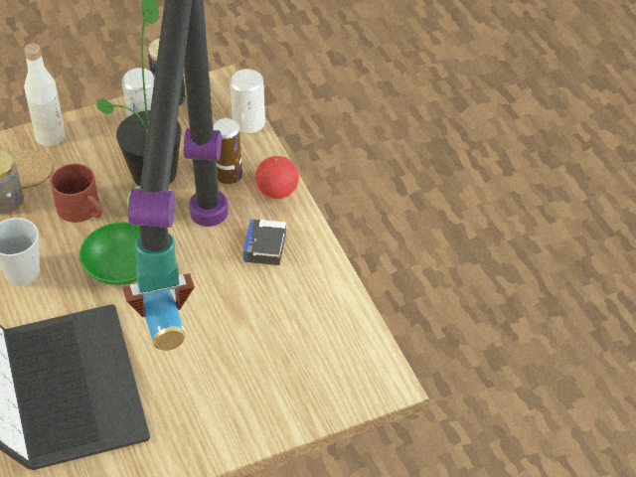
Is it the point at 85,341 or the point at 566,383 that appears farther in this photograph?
the point at 566,383

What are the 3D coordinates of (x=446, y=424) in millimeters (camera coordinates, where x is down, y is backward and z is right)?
(460, -3464, 318)

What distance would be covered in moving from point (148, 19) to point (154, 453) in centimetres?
76.4

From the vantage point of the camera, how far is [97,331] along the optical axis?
2487mm

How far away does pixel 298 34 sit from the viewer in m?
4.438

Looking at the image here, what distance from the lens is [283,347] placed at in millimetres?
2476

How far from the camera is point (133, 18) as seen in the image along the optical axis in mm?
4495

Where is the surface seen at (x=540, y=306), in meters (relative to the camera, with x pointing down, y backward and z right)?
(0.180, -3.707, 0.587)

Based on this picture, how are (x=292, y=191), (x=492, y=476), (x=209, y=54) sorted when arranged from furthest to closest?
(x=209, y=54), (x=492, y=476), (x=292, y=191)

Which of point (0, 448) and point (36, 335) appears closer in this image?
point (0, 448)

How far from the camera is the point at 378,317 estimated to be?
251.9cm

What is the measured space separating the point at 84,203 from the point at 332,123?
1623 mm

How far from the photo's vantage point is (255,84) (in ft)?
9.012

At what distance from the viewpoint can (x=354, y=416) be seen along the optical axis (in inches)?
93.63

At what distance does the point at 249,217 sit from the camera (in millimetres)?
2681

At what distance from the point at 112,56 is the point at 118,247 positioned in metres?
1.868

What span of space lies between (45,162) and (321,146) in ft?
4.741
